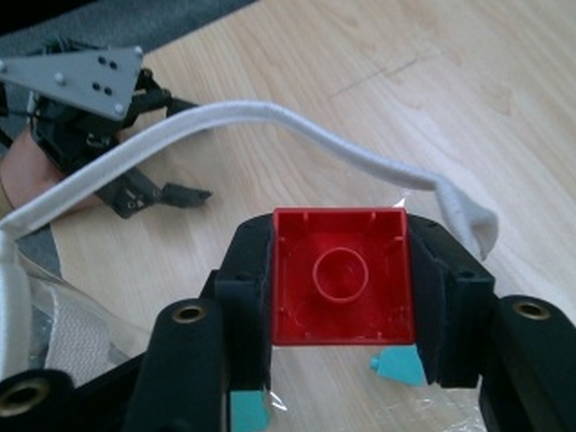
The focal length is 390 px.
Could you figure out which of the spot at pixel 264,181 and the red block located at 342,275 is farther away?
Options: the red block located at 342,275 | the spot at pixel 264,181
the spot at pixel 264,181
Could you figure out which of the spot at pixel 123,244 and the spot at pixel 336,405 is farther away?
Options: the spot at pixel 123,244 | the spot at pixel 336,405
the spot at pixel 123,244
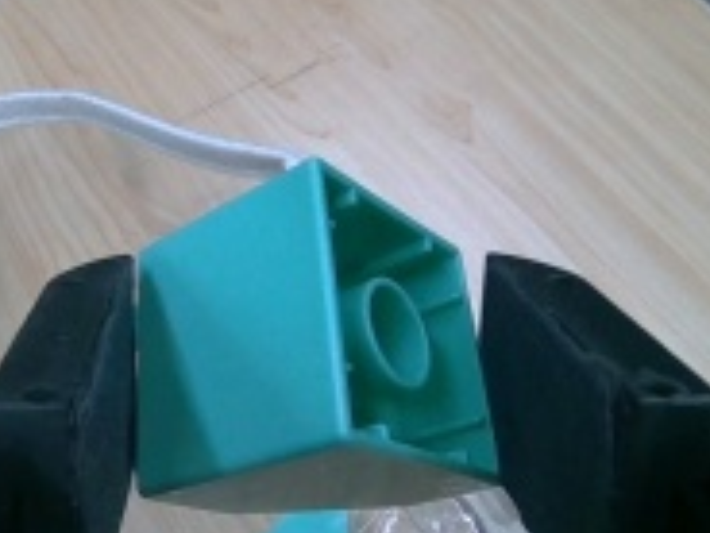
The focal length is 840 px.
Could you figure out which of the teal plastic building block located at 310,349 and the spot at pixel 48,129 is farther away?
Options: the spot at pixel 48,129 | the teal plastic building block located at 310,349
the spot at pixel 48,129
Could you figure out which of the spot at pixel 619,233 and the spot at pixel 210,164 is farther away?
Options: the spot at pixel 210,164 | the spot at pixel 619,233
the spot at pixel 619,233
